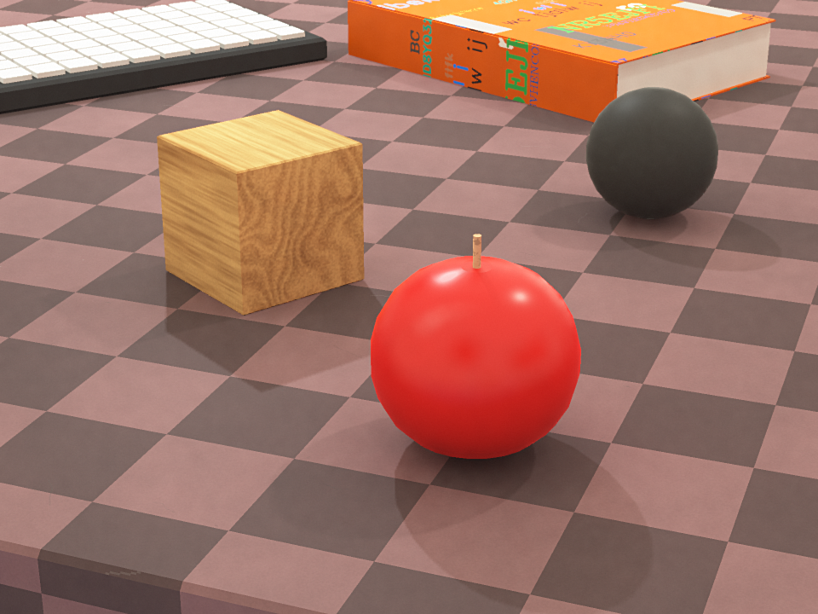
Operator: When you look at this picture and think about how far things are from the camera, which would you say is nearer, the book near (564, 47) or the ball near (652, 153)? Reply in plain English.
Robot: Out of the book near (564, 47) and the ball near (652, 153), closest to the camera is the ball.
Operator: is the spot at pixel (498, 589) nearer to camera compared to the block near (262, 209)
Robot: Yes.
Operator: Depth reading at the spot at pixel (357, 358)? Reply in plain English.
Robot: Seen from the camera, the spot at pixel (357, 358) lies at a depth of 54.5 cm.
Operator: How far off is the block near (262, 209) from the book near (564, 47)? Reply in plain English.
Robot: The distance separating the book near (564, 47) and the block near (262, 209) is roughly 30.1 cm.
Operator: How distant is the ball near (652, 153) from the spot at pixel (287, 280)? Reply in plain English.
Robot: The distance of the spot at pixel (287, 280) from the ball near (652, 153) is about 16.6 cm.
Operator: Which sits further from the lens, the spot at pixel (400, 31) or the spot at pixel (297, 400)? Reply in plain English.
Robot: Looking at the spot at pixel (297, 400) and the spot at pixel (400, 31), the one further back is the spot at pixel (400, 31).
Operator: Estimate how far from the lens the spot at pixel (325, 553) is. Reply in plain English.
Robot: The distance between the lens and the spot at pixel (325, 553) is 43.0 cm.
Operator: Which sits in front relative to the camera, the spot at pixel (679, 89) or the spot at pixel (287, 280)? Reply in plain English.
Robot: Weighing the spot at pixel (679, 89) against the spot at pixel (287, 280) for camera distance, the nearer is the spot at pixel (287, 280).
